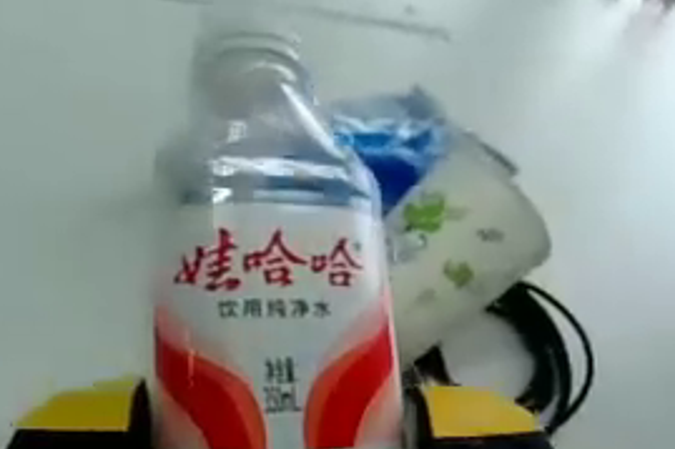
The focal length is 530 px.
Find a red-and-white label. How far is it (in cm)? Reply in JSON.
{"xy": [277, 352], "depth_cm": 8.6}
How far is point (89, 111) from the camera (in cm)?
30.9
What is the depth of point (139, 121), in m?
0.314
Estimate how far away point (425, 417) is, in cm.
8.9
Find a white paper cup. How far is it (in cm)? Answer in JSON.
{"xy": [467, 234], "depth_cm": 20.7}
